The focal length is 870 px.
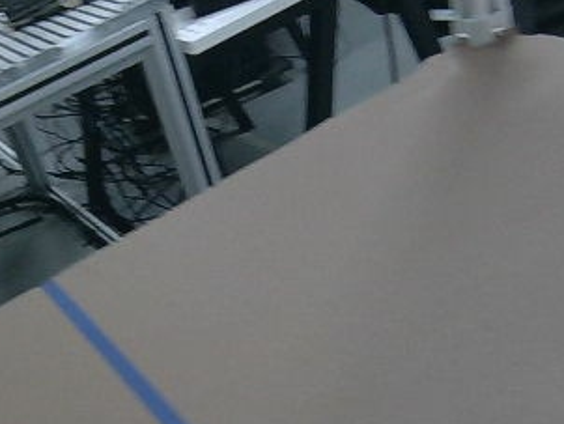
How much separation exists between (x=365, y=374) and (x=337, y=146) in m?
0.248

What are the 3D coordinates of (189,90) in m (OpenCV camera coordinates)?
(-0.115, -0.150, 1.079)

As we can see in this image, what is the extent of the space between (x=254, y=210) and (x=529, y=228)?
18.8 cm

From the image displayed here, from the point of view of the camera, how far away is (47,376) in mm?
507

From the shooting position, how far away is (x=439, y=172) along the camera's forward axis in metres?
0.576

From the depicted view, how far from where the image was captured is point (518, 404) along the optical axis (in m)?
0.391

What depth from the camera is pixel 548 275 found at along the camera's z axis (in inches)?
18.12

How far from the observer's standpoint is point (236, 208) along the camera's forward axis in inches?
24.10

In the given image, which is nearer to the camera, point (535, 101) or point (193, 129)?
point (535, 101)

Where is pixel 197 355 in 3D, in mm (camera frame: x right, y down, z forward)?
(-48, 81, 485)

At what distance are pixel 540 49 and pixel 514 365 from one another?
1.127 ft

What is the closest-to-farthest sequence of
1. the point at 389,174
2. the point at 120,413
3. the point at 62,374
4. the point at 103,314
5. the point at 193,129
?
the point at 120,413 < the point at 62,374 < the point at 103,314 < the point at 389,174 < the point at 193,129

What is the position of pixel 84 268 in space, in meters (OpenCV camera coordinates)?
(-0.139, 0.039, 0.601)

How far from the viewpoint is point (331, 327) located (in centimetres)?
47.3

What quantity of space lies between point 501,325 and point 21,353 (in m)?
0.292

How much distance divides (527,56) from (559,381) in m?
0.348

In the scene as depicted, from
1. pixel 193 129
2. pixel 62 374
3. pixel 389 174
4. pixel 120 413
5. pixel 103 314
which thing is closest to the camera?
pixel 120 413

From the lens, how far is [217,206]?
2.043ft

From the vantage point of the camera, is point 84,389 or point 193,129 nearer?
point 84,389

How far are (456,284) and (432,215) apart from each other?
0.072 meters

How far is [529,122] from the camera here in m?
0.598

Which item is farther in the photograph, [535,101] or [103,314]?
[535,101]

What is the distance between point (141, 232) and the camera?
62.3 centimetres
